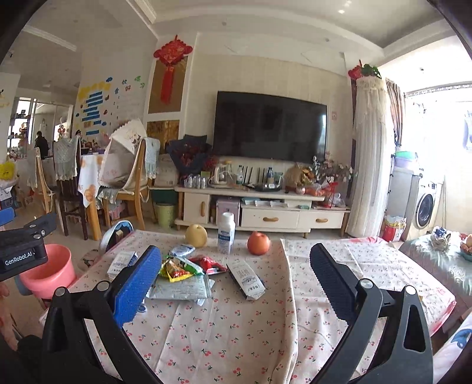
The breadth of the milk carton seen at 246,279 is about 5.2 cm.
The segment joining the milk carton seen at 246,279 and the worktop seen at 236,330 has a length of 15.1 cm.
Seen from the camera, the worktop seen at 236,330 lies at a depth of 28.7 cm.
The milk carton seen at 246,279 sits 42.5 cm from the camera.
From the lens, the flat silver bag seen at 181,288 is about 35.2 cm away.
